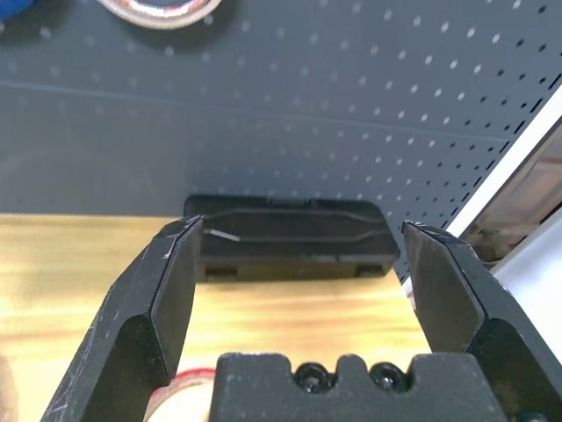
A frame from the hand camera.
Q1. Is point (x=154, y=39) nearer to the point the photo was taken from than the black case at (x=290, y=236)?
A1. Yes.

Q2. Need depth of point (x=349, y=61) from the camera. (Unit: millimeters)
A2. 271 mm.

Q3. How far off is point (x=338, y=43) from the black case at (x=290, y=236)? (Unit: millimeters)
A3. 164 mm.

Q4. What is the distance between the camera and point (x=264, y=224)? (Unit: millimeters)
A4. 323 mm.

